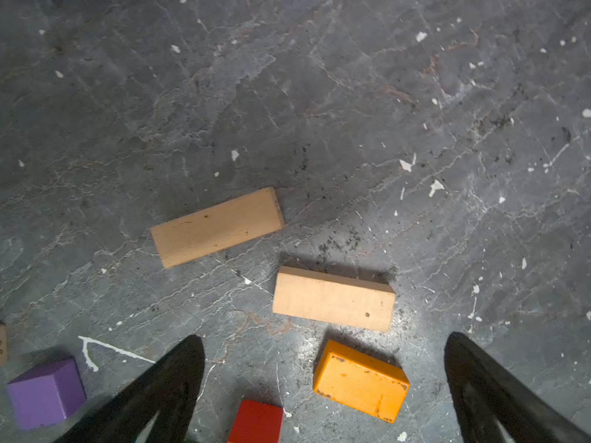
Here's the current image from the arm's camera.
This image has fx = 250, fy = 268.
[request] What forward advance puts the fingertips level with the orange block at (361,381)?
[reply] I'd say 1.4 inches.
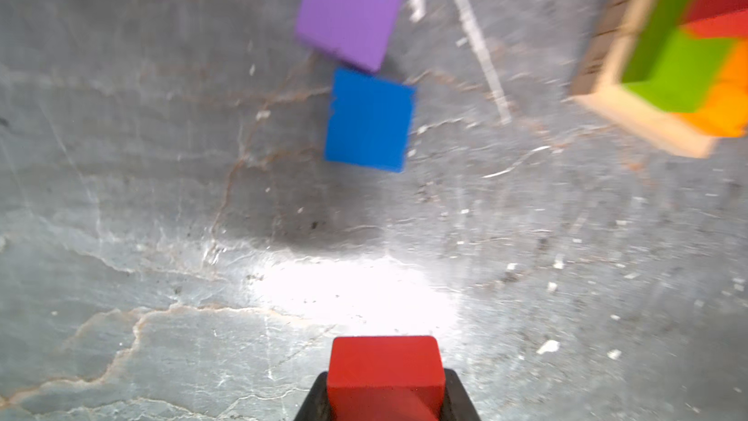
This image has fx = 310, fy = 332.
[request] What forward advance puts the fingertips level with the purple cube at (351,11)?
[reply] I'd say 2.1 inches.
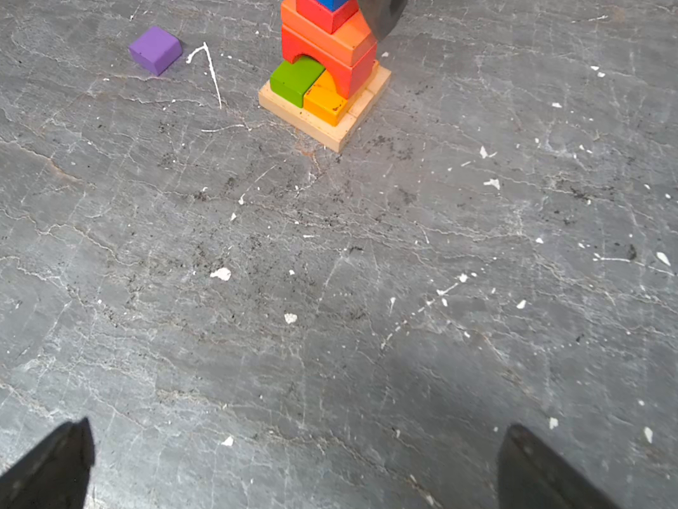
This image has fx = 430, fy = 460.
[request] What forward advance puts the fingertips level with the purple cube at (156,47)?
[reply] I'd say 11.8 inches.
